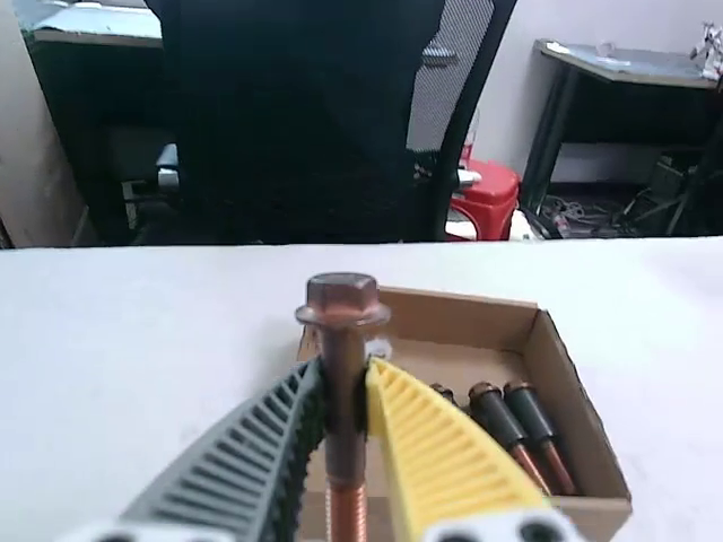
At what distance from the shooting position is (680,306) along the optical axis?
425mm

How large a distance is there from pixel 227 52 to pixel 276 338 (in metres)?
0.35

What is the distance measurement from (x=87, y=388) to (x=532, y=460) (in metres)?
0.24

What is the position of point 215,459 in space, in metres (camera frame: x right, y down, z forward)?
(-0.026, 0.033, 0.090)

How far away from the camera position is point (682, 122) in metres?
1.72

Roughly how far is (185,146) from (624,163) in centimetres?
168.7

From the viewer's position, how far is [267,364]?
31.4 cm

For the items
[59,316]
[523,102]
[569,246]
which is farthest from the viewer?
[523,102]

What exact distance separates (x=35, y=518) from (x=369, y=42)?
0.51 metres

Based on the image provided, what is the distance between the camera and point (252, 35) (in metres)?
0.53

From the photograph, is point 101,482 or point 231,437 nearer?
point 231,437

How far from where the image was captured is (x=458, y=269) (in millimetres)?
428

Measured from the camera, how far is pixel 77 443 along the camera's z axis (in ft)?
0.84

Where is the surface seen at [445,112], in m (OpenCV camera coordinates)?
(0.102, -0.198, 0.632)

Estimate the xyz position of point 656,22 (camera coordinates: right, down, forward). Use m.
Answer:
(0.876, -0.746, 1.518)

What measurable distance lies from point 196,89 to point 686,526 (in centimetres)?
56.2

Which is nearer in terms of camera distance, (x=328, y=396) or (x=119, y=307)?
(x=328, y=396)

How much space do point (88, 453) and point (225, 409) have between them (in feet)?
0.22

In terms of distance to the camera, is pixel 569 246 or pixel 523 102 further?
pixel 523 102

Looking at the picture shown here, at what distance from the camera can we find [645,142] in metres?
1.74

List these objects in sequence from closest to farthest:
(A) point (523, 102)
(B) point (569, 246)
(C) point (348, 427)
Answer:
(C) point (348, 427) → (B) point (569, 246) → (A) point (523, 102)

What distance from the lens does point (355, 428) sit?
118 mm

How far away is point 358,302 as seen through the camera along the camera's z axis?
4.46 inches
